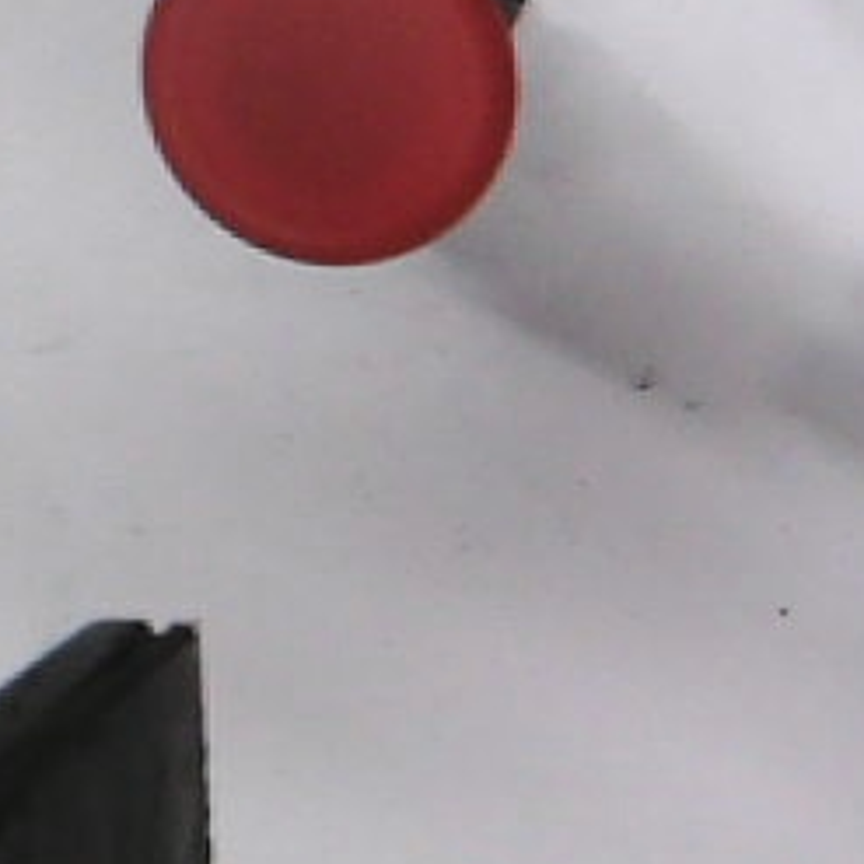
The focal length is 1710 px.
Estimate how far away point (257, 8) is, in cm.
17.4
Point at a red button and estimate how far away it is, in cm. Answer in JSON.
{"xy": [330, 54], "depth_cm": 17.5}
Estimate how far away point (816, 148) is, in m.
0.255
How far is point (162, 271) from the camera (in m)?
0.251
